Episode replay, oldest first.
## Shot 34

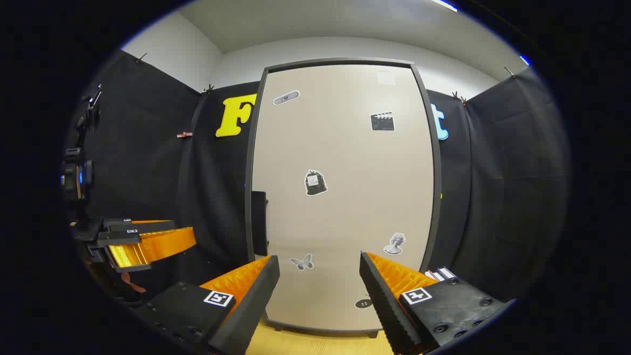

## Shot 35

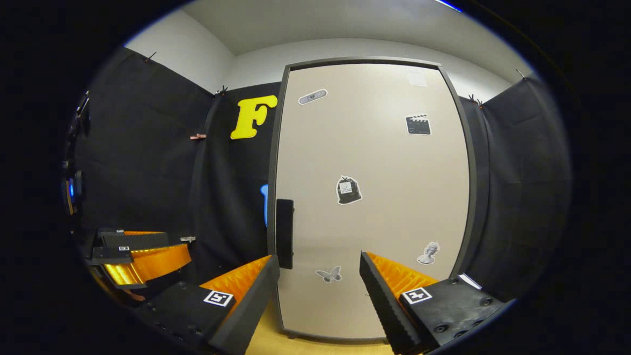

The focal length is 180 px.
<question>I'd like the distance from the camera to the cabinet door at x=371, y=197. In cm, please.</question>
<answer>26.6 centimeters</answer>
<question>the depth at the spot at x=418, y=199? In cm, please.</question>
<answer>24.1 centimeters</answer>
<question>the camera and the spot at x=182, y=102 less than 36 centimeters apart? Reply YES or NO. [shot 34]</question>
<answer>NO</answer>
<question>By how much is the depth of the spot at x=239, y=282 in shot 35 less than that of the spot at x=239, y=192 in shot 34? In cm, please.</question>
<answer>73.4 centimeters</answer>
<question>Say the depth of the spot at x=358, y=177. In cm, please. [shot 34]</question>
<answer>29.5 centimeters</answer>
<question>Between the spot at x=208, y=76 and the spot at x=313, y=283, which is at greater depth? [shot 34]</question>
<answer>the spot at x=208, y=76</answer>
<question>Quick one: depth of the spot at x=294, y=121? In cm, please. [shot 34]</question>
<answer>33.0 centimeters</answer>
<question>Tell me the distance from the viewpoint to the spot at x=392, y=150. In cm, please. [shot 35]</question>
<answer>26.3 centimeters</answer>
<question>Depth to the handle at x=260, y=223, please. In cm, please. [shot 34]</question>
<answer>30.7 centimeters</answer>
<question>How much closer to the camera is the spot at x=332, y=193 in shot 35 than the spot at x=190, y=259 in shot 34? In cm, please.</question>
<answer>47.3 centimeters</answer>
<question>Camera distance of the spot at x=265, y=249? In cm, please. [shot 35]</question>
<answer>75.5 centimeters</answer>
